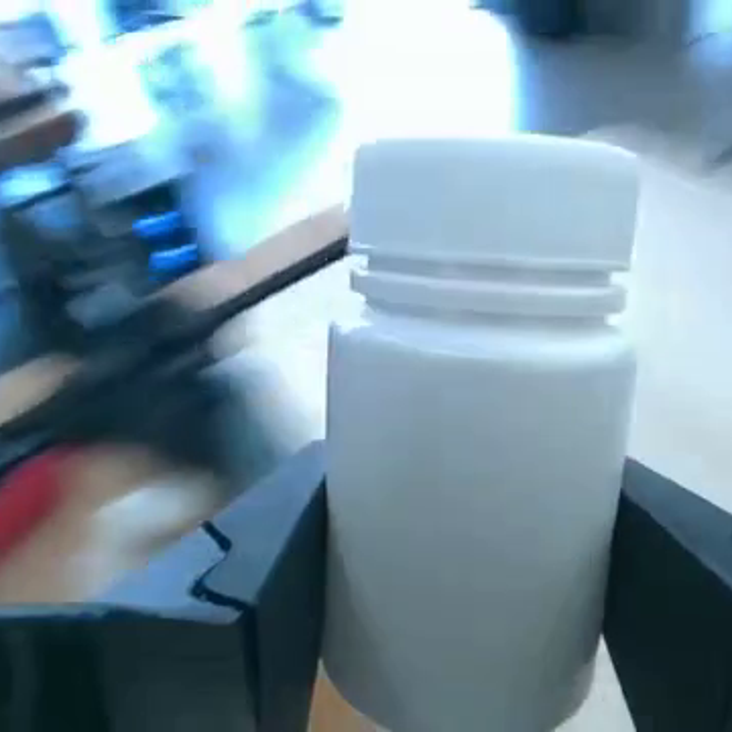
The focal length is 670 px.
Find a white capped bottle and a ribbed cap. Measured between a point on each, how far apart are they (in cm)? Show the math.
White capped bottle: at (482, 489), depth ≈ 7.5 cm
Ribbed cap: at (495, 204), depth ≈ 7.2 cm
Offset across the image ≈ 3.1 cm
Depth offset = 7.5 - 7.2 = 0.3 cm
Total distance = √(offset across the image² + depth offset²) = √(3.1² + 0.3²) = 3.1 cm
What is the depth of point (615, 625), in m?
0.088
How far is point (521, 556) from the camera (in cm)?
7.7
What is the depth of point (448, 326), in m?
0.076
